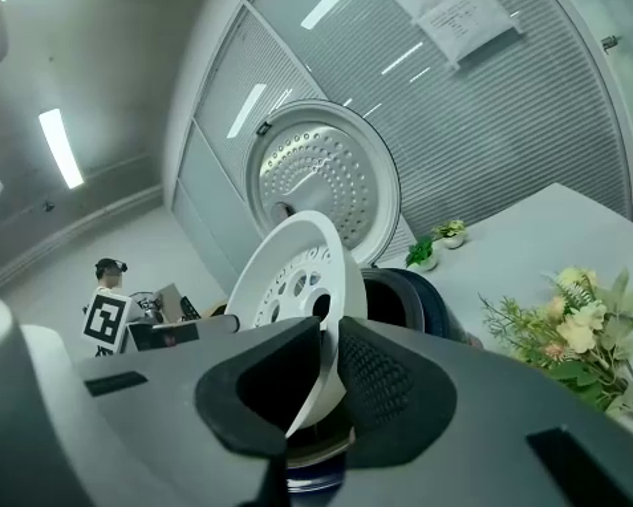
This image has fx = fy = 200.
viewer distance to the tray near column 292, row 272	214 millimetres
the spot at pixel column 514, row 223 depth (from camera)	403 millimetres
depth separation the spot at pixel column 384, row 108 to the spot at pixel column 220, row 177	968 millimetres
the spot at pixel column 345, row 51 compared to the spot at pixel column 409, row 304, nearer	The spot at pixel column 409, row 304
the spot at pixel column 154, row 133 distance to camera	1931 millimetres
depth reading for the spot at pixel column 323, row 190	280 millimetres
